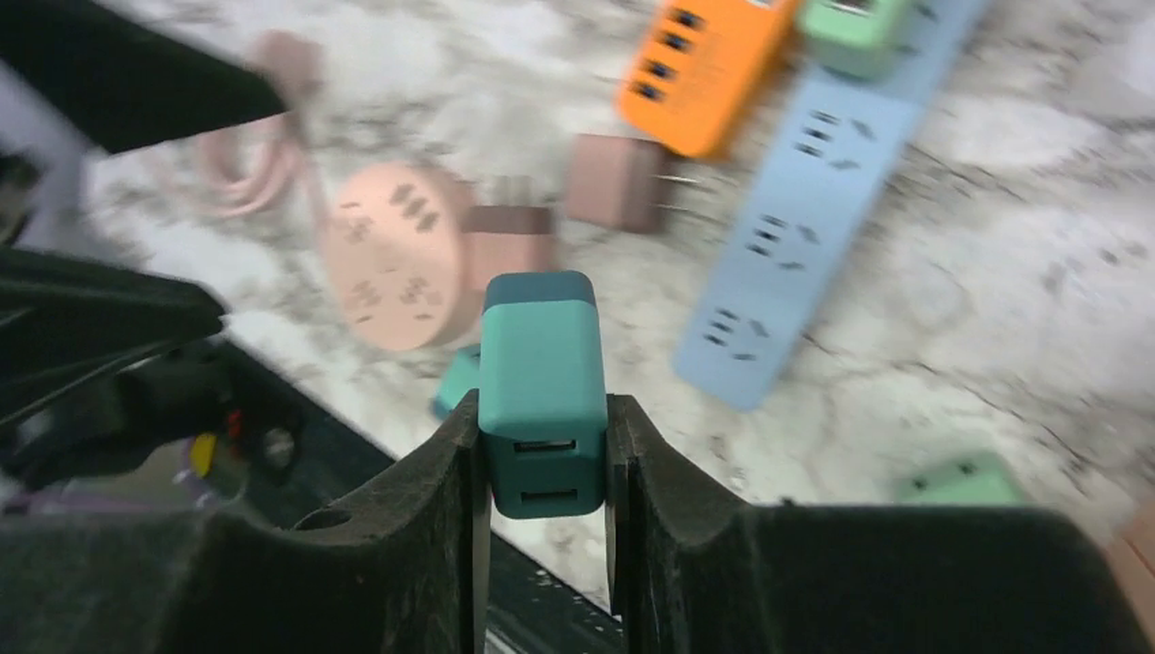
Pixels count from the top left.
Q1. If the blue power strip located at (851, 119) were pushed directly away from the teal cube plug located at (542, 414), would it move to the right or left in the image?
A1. right

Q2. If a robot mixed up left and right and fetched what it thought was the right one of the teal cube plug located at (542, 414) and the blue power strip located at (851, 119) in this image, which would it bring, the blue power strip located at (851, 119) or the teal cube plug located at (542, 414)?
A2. the teal cube plug

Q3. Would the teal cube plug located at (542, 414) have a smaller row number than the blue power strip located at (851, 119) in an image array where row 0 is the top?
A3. no

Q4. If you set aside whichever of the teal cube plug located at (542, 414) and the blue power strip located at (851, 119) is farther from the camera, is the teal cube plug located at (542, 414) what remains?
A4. yes

